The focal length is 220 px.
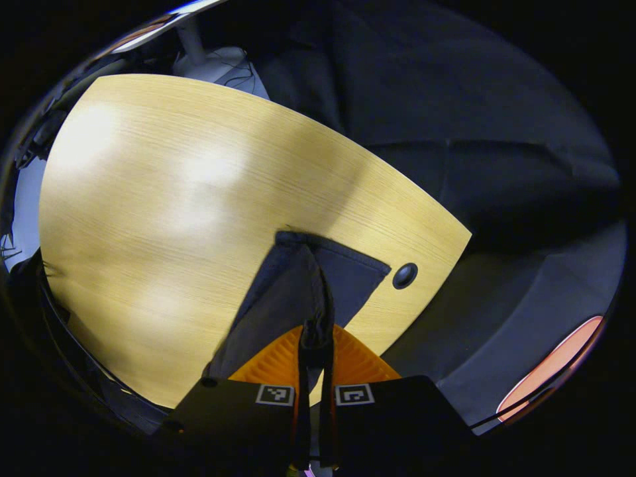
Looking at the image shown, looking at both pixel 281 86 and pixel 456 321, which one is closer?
pixel 456 321

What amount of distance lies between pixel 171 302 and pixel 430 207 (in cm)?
40.4

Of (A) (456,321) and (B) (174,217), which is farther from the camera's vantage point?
(A) (456,321)

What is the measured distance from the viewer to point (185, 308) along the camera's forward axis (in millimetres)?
233

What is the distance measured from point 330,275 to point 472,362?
31.1 cm

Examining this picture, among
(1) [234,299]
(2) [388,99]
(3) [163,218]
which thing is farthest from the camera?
(2) [388,99]

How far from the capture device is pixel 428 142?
451 mm

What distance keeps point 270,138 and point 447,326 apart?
1.474 ft

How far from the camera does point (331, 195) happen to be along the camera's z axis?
0.236 metres

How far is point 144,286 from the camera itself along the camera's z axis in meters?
0.201

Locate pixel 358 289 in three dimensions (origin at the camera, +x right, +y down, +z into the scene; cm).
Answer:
(6.0, 8.6, 30.2)

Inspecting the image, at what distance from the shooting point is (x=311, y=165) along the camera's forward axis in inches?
8.45

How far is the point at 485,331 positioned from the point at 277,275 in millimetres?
359

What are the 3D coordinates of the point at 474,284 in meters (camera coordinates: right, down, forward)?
(0.302, 0.099, 0.318)

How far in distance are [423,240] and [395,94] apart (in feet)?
1.506

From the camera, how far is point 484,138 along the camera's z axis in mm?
319

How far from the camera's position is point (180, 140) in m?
0.159

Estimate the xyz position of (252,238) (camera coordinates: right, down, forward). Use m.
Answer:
(-0.073, -0.001, 0.228)

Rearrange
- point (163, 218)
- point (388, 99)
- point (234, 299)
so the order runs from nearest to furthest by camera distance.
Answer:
point (163, 218), point (234, 299), point (388, 99)

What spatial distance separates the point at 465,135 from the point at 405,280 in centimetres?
41.6

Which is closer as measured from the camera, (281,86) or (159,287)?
(159,287)

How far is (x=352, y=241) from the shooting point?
27.0cm

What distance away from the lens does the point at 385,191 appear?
25.2 cm
